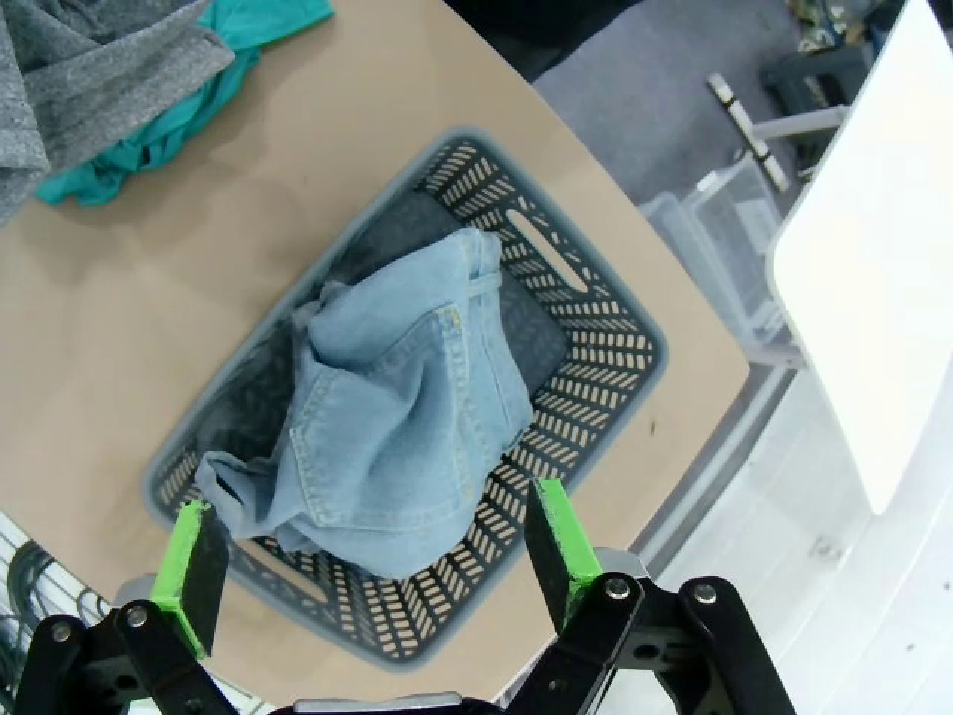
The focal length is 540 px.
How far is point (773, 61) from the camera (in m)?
1.58
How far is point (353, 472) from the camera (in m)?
0.30
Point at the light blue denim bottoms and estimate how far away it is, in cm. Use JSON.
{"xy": [404, 419], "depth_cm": 30.9}
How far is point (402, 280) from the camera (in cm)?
30.5
